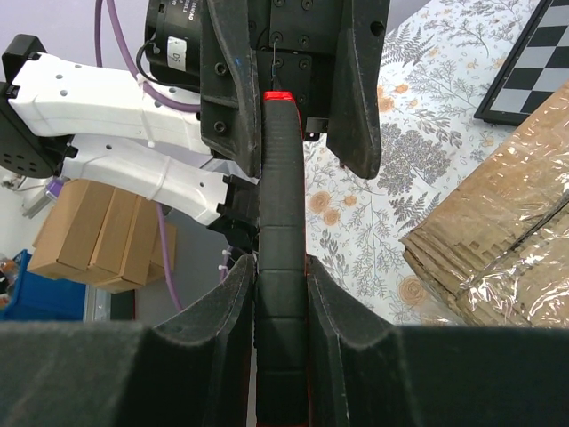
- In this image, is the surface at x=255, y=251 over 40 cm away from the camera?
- Yes
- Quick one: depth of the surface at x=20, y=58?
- 32.2 cm
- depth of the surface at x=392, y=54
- 64.4 cm
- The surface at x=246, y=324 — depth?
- 10.0 cm
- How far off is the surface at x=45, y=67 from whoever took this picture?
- 32.2 cm
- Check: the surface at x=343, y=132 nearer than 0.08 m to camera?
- No
